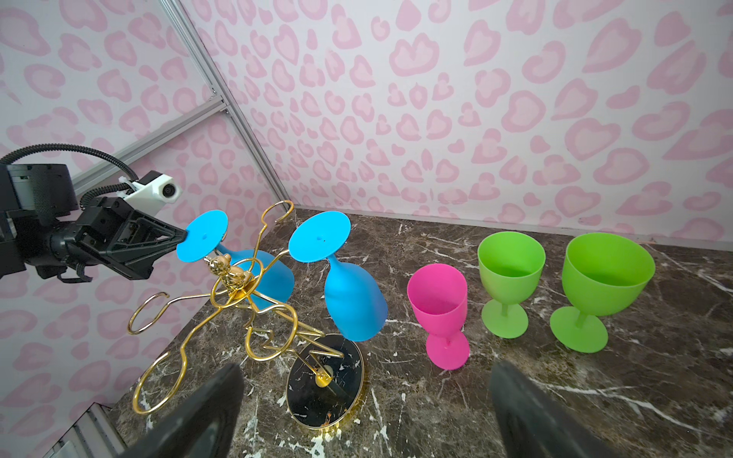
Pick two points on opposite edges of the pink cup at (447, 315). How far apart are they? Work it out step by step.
Actual span ≈ 6.7 cm
Endpoints: (416, 317), (466, 315)
Span in the image = √((466 − 416)² + (317 − 315)²) = 50 px
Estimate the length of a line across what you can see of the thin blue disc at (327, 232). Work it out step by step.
Actual span ≈ 7.6 cm
Endpoints: (290, 254), (349, 220)
Span in the image = √((349 − 290)² + (254 − 220)²) = 68 px
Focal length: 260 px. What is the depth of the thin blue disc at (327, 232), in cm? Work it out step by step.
Depth = focal length × actual span / span in the image = 260 × 7.6 / 68 = 29.1 cm
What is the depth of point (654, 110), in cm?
39.5
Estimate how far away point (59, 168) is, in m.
0.332
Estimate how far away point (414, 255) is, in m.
0.634
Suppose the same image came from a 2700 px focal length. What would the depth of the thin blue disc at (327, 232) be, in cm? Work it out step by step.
Depth = focal length × actual span / span in the image = 2700 × 7.6 / 68 = 301.8 cm
